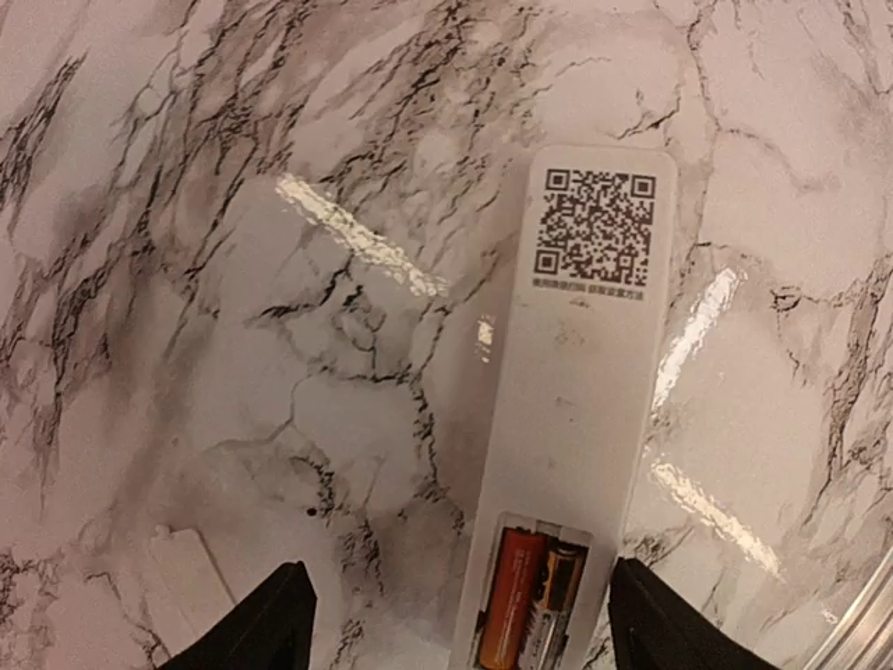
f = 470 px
Input: Would the battery located at (522, 550) have a smaller row number than the printed QR code in an image array where row 0 is the top?
A. no
B. yes
Output: A
Input: Treating the picture as a map oriented with north at the top, which is further south: the battery located at (522, 550) or the printed QR code?
A. the printed QR code
B. the battery
Output: B
